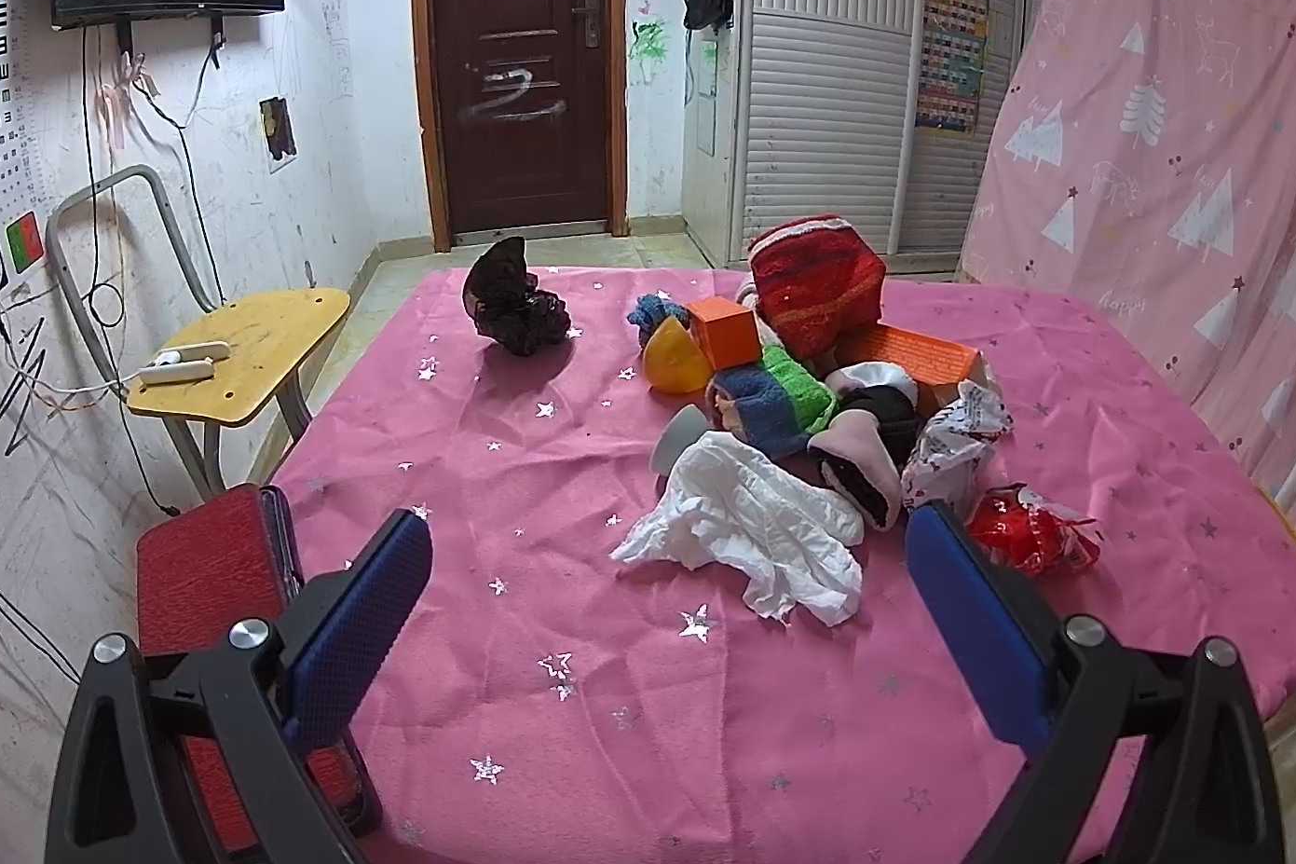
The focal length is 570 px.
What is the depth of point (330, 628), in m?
0.069
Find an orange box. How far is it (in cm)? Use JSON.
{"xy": [725, 333], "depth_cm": 26.3}
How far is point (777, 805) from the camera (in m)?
0.124
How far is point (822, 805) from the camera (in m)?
0.123
